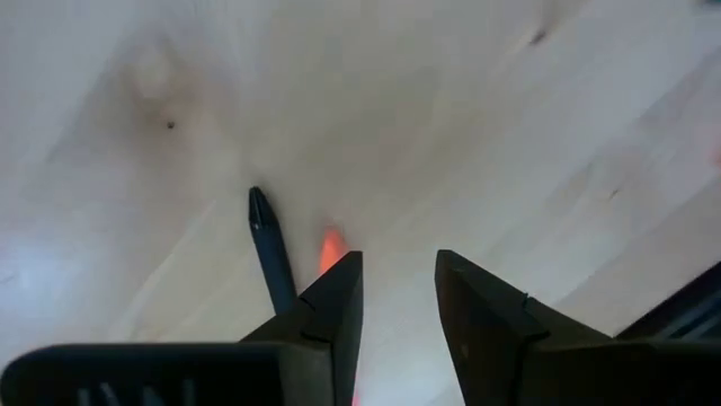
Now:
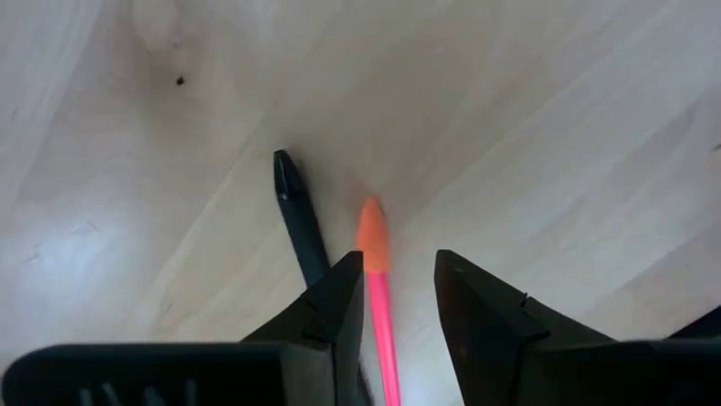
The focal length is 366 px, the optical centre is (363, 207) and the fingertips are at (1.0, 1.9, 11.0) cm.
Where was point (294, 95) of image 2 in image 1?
[269, 141]
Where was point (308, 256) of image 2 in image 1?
[275, 279]
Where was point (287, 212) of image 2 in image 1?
[259, 239]
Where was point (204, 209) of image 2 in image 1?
[183, 237]
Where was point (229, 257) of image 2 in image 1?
[202, 281]
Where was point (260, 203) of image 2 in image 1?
[233, 233]
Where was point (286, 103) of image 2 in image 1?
[262, 148]
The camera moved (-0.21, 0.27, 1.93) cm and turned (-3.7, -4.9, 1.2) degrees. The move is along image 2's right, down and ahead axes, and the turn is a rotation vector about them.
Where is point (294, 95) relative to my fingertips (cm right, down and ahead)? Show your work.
Same point in image 1: (269, 141)
Lens distortion: small
With the camera's turn undone = (269, 141) rotated by (3.7, 4.9, -1.2) degrees = (299, 119)
Disparity in y = 119 - 95 = 24 px
Pixels from centre = 119 - 207 = -88 px
Depth = (focal length · move down - pixels from centre · move ahead) / disparity = (366 · 0.27 - (-88) · 1.93) / 24 = (98.82 - (-169.84)) / 24 = 268.66 / 24 = 11.2 cm
Right of the camera = (x - centre x) · depth / focal length = (294 - 363) · 11.2 / 366 = -2.1 cm
Down from the camera = (y - centre y) · depth / focal length = (95 - 207) · 11.2 / 366 = -3.4 cm
From the fingertips = (right, down, depth) - fingertips = (-2.1, -3.4, 11.2) - (1.0, 1.9, 11.0) = (-3.1, -5.3, 0.2) cm
Would the fingertips close on that exact spot? no
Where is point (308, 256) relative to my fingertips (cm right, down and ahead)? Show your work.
Same point in image 1: (275, 279)
Lens distortion: small
With the camera's turn undone = (275, 279) rotated by (3.7, 4.9, -1.2) degrees = (310, 255)
Disparity in x = 310 - 308 = 2 px, too small to triangulate
Estimated depth ≈ 12.4 cm
Right of the camera = (x - centre x) · depth / focal length = (308 - 363) · 12.4 / 366 = -1.9 cm
Down from the camera = (y - centre y) · depth / focal length = (256 - 207) · 12.4 / 366 = 1.7 cm
From the fingertips = (right, down, depth) - fingertips = (-1.9, 1.7, 12.4) - (1.0, 1.9, 11.0) = (-2.9, -0.2, 1.4) cm
Would the fingertips close on that exact spot? maybe
